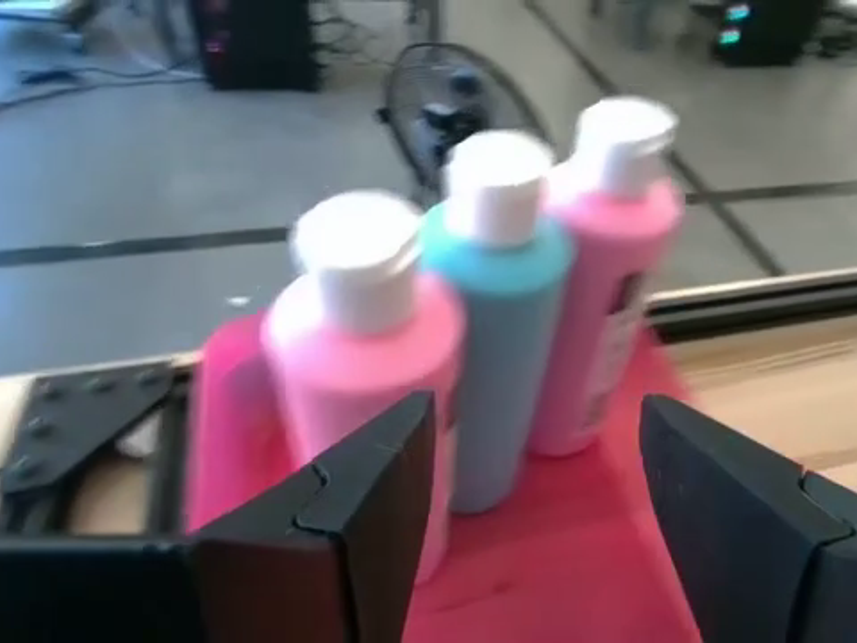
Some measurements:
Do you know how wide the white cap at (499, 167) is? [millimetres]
27 millimetres
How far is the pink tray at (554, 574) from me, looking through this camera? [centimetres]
24.1 centimetres
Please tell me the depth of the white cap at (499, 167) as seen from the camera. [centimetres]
15.8 centimetres
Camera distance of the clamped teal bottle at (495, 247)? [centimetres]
16.6 centimetres
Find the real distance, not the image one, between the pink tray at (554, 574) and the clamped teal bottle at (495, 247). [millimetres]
149 millimetres
